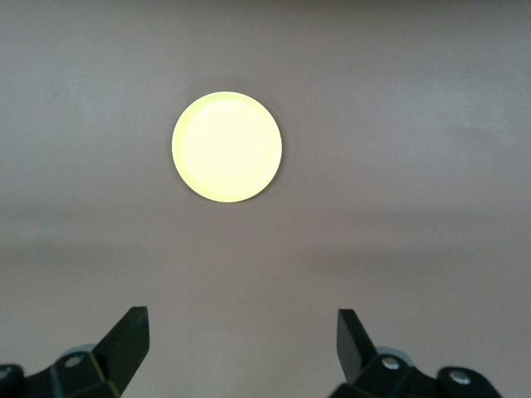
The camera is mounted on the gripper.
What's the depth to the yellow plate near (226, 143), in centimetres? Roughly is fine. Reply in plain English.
The yellow plate near (226, 143) sits 55 centimetres from the camera.
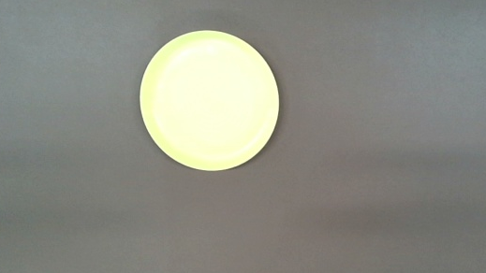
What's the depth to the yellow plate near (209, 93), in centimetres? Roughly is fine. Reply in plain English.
The yellow plate near (209, 93) sits 50 centimetres from the camera.
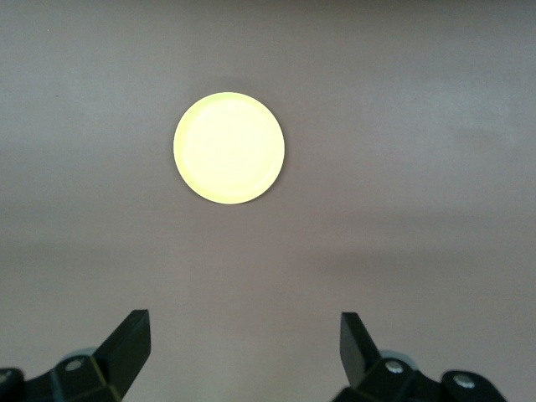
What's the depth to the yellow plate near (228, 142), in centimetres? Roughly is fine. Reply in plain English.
The yellow plate near (228, 142) sits 55 centimetres from the camera.
